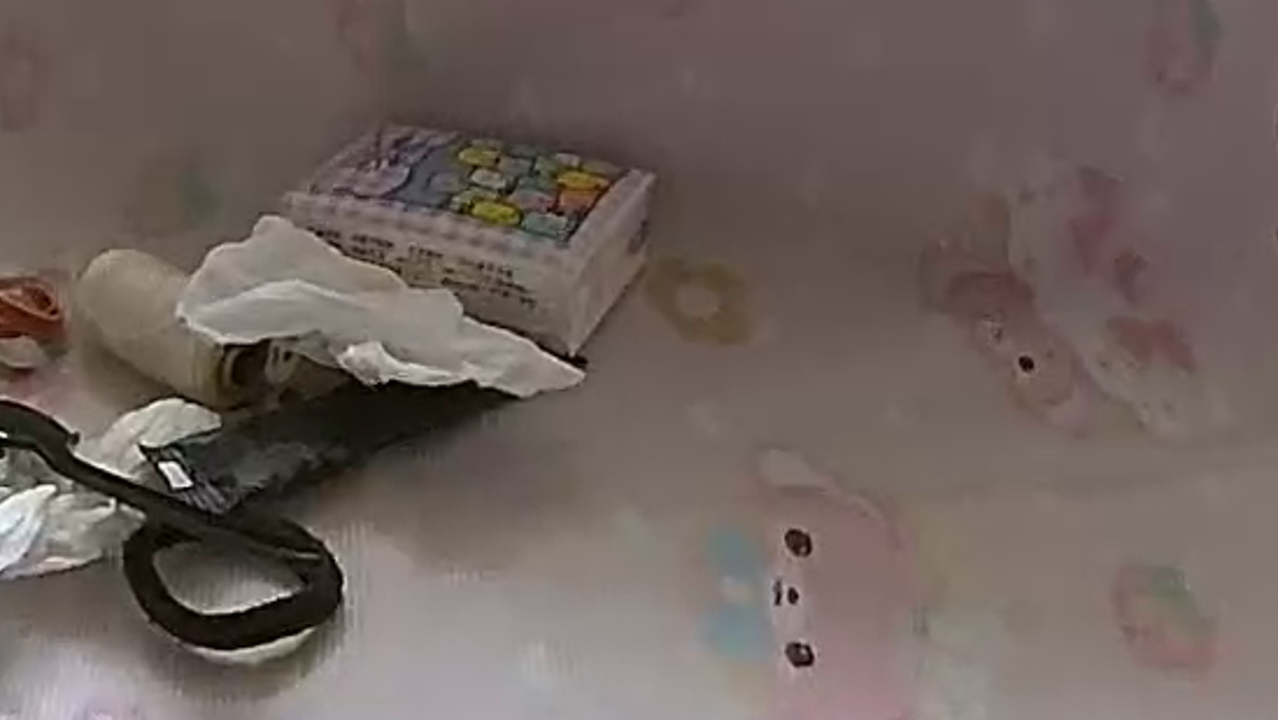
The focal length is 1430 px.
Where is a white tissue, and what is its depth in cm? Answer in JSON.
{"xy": [280, 287], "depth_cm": 27.8}
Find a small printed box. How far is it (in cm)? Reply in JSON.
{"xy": [538, 236], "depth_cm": 30.6}
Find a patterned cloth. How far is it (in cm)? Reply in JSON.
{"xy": [1120, 499], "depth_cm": 28.8}
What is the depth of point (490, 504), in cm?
28.4
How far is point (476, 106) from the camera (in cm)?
34.6
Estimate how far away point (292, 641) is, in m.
0.256
